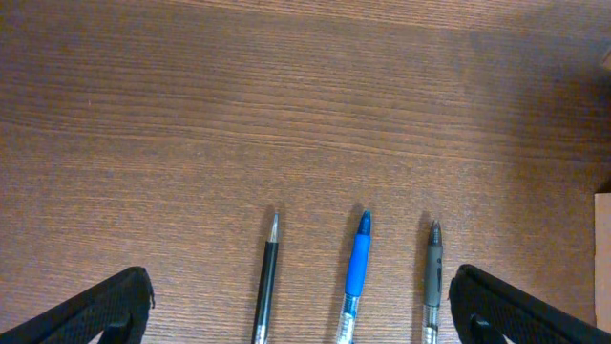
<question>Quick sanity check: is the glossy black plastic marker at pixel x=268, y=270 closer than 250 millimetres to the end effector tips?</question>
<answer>yes</answer>
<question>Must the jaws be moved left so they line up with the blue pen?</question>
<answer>no</answer>
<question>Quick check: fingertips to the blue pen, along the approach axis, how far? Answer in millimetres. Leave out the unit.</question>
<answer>89</answer>
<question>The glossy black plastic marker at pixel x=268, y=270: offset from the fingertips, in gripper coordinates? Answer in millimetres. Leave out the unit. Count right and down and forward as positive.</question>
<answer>-25, 80, 89</answer>
